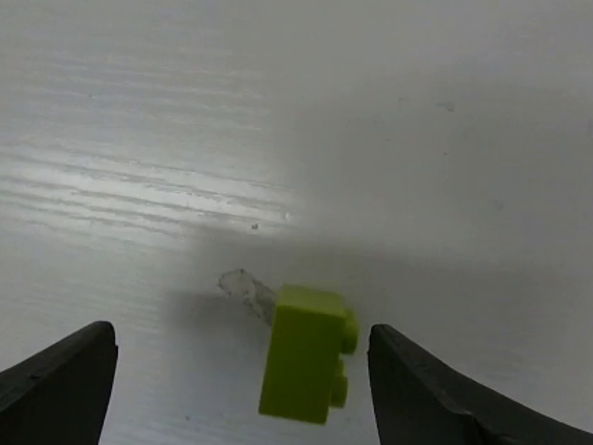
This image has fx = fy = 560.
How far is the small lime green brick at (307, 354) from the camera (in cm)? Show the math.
Actual size: about 2.0 cm
Edges: (269, 348), (342, 361)
Size in the image = sqrt((342 - 269)^2 + (361 - 348)^2) = 74 px
Depth = focal length * actual size / size in the image = 560 * 2.0 / 74 = 15.1 cm
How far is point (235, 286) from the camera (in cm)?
18.2
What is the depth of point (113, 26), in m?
0.175
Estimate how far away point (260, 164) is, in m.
0.176
